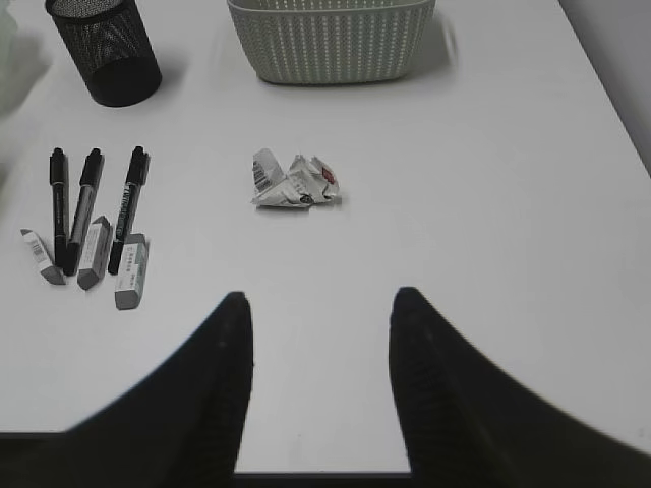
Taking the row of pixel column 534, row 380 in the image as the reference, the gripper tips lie above it.
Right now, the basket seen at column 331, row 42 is 15 inches from the gripper tips.
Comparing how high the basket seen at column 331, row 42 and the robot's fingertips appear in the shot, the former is higher.
